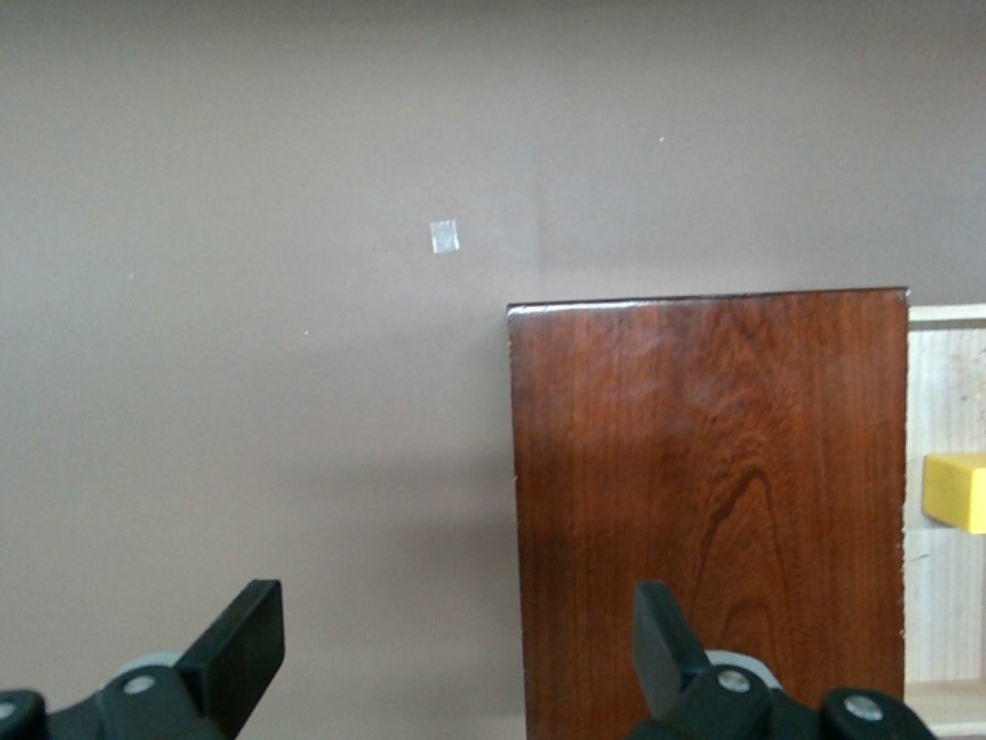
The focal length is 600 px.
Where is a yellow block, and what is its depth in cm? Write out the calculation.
Pixel: (952, 497)
Edges: (954, 454), (954, 524)
Apparent size = 524 - 454 = 70 px
Real size ≈ 5.4 cm
Distance from the camera = focal length · real size / apparent size = 600 · 5.4 / 70 = 46.3 cm
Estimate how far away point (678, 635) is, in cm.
12.1
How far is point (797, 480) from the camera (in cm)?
38.8
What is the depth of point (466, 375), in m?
0.593
